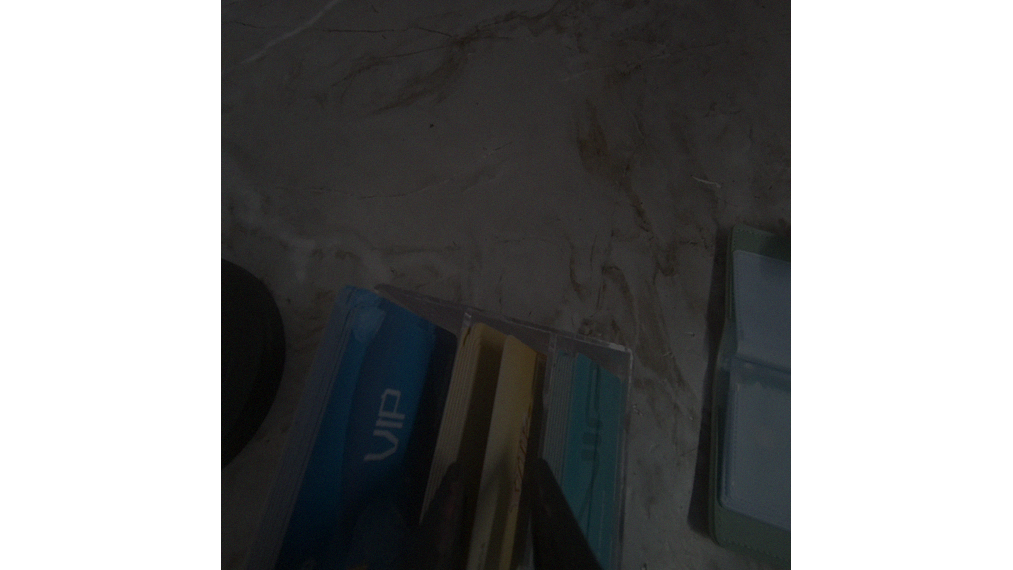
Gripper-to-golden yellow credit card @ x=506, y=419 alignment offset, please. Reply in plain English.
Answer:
Just 0.004 meters right and 0.007 meters up.
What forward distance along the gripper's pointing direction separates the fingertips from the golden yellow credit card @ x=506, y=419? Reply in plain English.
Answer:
Approx. 0.017 meters.
